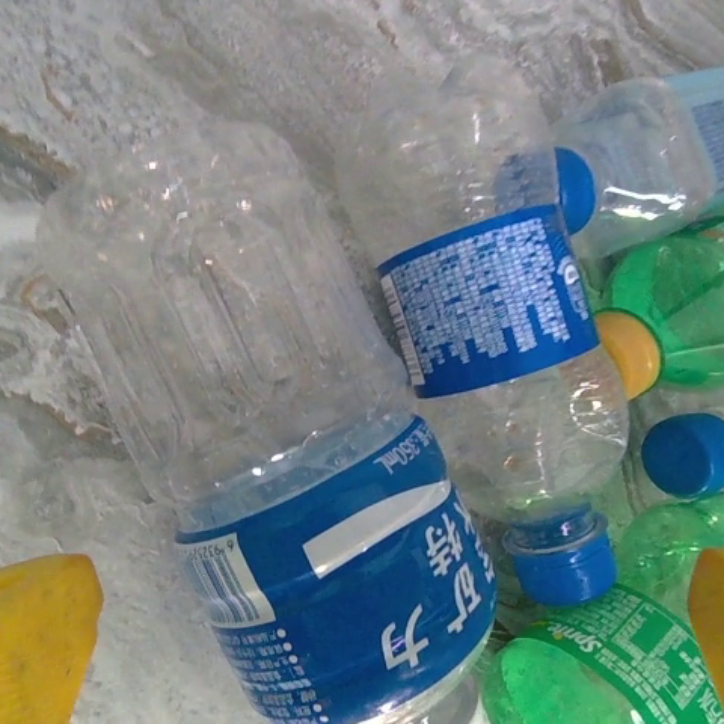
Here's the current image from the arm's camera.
Which way, leftward or rightward in the camera's view, must the blue-labelled bottle seen at 337,564 be slid to knock into the green printed label seen at 625,637?
Rightward.
From the camera's view, a person staring at the blue-labelled bottle seen at 337,564 hears 'look at the green printed label seen at 625,637'. Which way do they turn, left or right?
Right.
Which way should a wrist camera swing, right or left, to re-center its view from the dark blue label seen at 350,595 to the green bottle seen at 702,300?
Right.
If you set aside whichever of the blue-labelled bottle seen at 337,564 and the green bottle seen at 702,300 is farther from the camera, is the green bottle seen at 702,300 what remains?
No.
As the camera sees it, are both 'the gripper isn't left of the green bottle seen at 702,300' and 'the green bottle seen at 702,300 isn't right of the gripper' true?
No.
